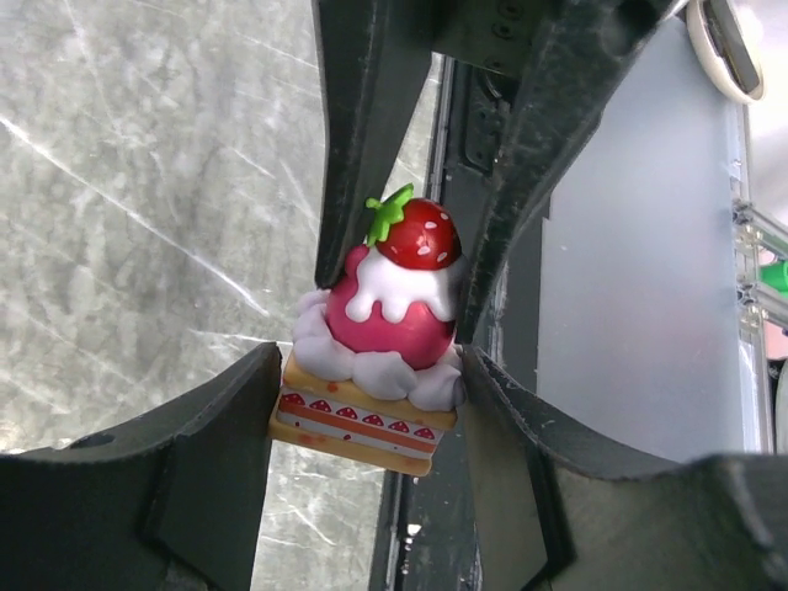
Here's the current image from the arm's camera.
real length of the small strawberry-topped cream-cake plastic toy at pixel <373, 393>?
A ruler laid along the small strawberry-topped cream-cake plastic toy at pixel <373, 393> would read about 0.071m.

